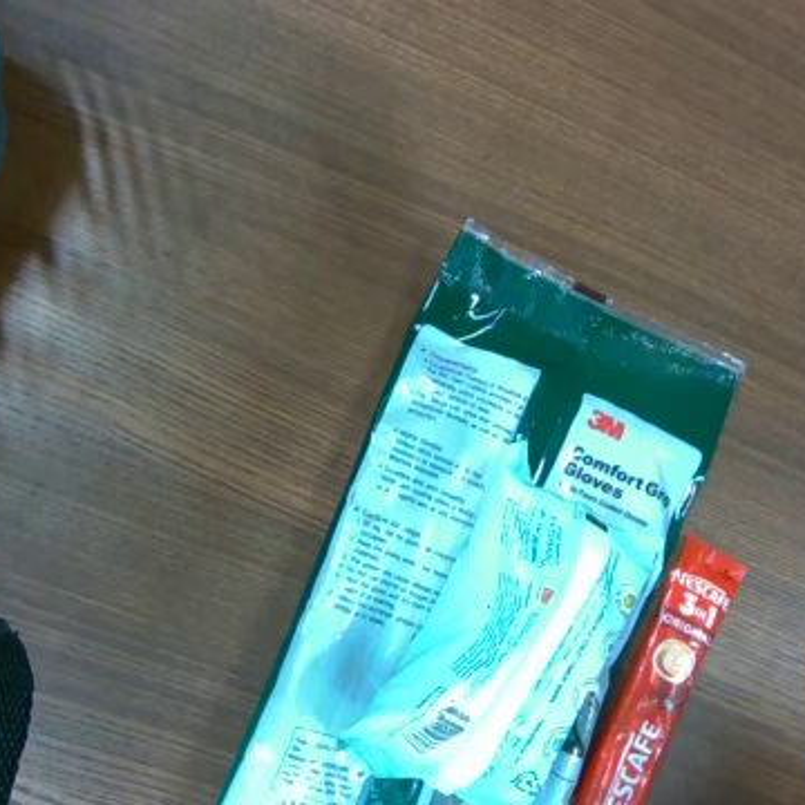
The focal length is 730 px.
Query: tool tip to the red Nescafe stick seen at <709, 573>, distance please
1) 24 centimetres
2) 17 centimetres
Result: 1
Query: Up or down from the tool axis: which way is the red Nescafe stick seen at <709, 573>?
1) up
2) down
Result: 2
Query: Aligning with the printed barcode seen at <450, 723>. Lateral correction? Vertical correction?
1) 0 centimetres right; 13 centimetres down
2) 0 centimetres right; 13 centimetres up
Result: 1
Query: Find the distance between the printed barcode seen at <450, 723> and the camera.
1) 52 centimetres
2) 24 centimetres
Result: 2
